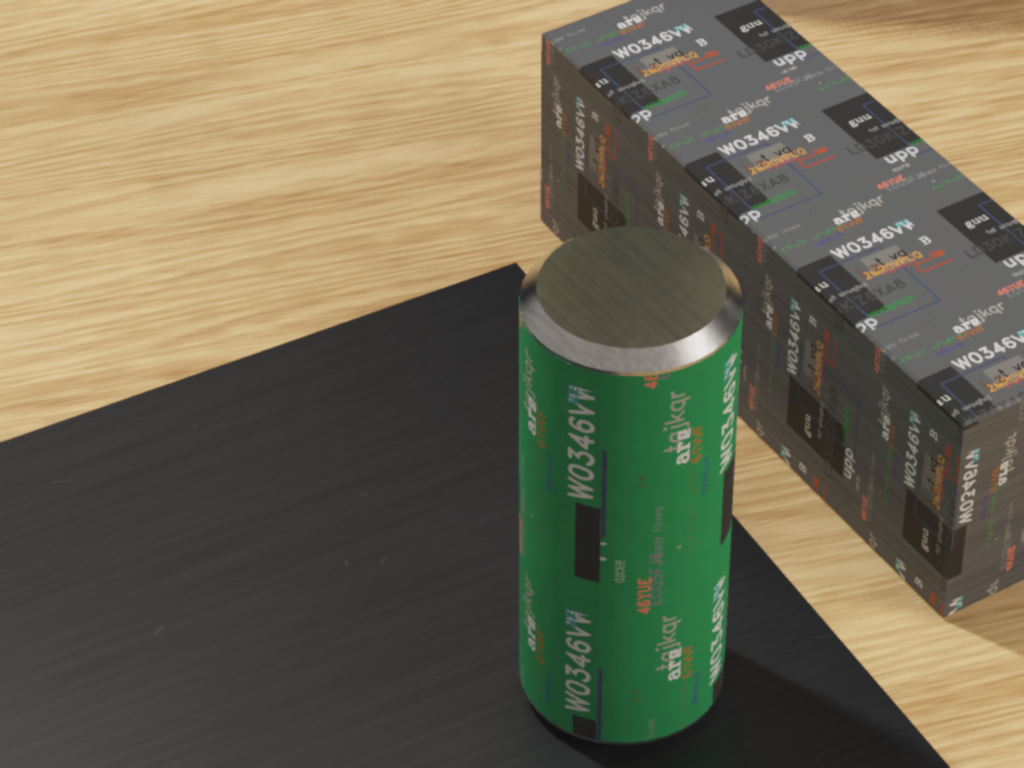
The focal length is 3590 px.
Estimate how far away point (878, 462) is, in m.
0.953
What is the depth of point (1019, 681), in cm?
93.7
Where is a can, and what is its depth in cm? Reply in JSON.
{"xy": [626, 481], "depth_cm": 85.3}
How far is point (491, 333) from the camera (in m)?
1.041
